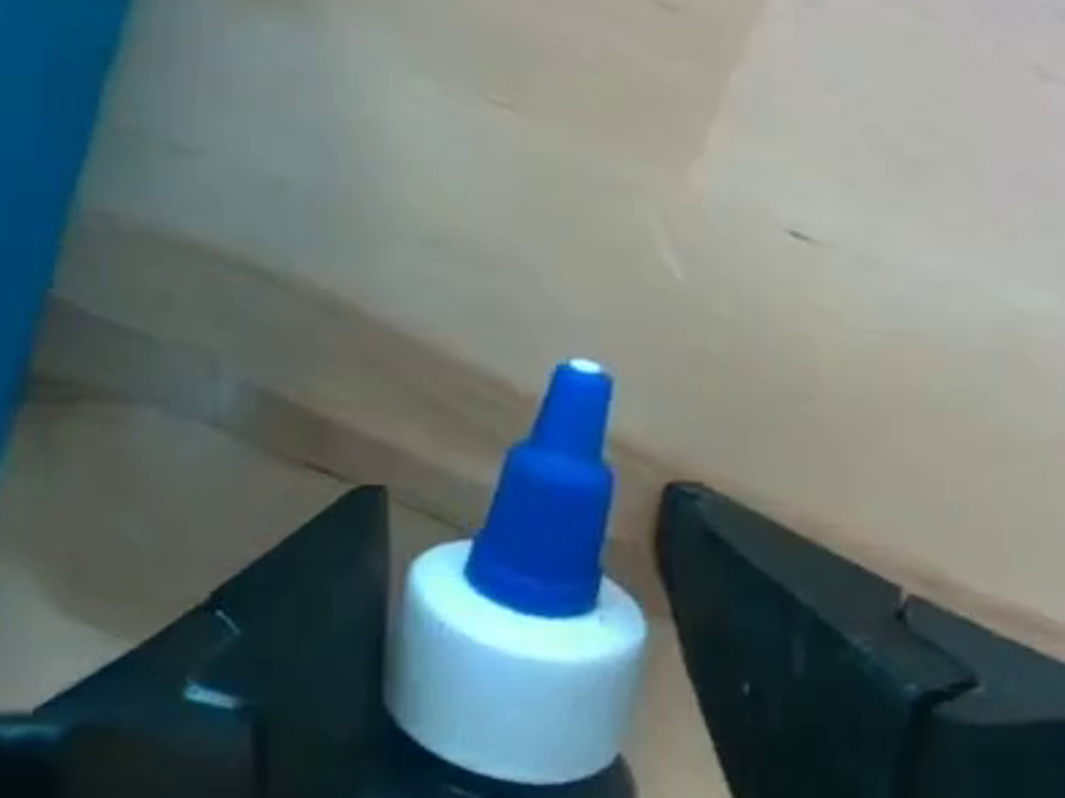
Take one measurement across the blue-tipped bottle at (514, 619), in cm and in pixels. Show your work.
True size ≈ 2.6 cm
Opposite edges: (397, 612), (645, 628)
Size in the image = sqrt((645 - 397)^2 + (628 - 612)^2) = 249 px
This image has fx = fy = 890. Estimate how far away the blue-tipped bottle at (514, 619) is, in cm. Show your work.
Distance = focal length * true size / size in the image = 890 * 2.6 / 249 = 9.3 cm
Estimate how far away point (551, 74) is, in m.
0.102
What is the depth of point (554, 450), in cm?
9.1
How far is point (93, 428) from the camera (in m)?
0.119
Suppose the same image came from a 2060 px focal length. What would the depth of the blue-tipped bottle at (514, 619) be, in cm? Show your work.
Distance = focal length * true size / size in the image = 2060 * 2.6 / 249 = 21.5 cm
